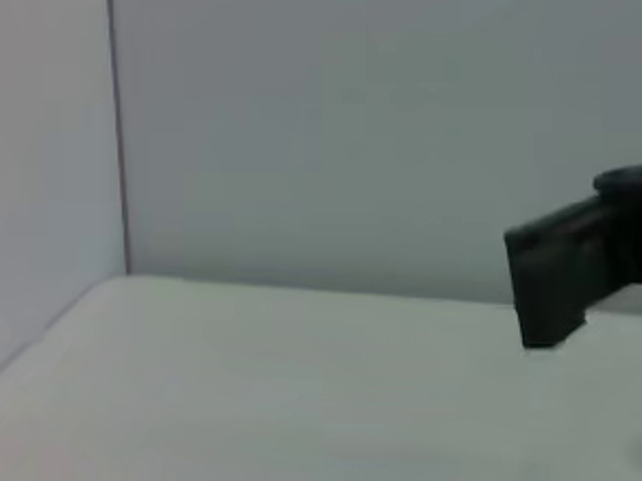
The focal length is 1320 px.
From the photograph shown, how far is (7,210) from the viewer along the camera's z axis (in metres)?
0.712

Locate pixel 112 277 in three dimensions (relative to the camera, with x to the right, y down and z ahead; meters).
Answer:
(-0.132, 0.024, 0.858)

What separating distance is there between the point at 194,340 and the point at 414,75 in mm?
207

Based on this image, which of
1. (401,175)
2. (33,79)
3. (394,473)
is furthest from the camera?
(401,175)

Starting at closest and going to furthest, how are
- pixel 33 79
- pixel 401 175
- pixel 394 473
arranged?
pixel 394 473 < pixel 33 79 < pixel 401 175

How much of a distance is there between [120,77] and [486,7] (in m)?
0.229

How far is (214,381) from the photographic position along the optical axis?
71.3 centimetres

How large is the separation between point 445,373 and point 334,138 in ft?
0.589

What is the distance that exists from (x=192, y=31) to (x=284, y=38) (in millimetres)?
56

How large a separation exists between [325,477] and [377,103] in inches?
10.98

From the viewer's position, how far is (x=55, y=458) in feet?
2.073

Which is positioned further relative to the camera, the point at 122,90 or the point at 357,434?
the point at 122,90

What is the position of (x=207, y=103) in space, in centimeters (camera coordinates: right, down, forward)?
(-6.9, -8.4, 83.3)

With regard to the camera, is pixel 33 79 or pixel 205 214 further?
pixel 205 214

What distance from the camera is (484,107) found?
2.629ft

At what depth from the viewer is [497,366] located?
0.735 metres

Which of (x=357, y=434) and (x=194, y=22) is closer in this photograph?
(x=357, y=434)

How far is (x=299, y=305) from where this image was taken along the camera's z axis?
2.670ft

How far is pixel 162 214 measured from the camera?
86.4 cm

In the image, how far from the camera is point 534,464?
0.627 meters

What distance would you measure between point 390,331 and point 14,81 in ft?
0.817

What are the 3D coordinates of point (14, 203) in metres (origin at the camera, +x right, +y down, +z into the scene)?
(-0.160, -0.019, 0.720)

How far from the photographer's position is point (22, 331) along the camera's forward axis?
74.2 centimetres
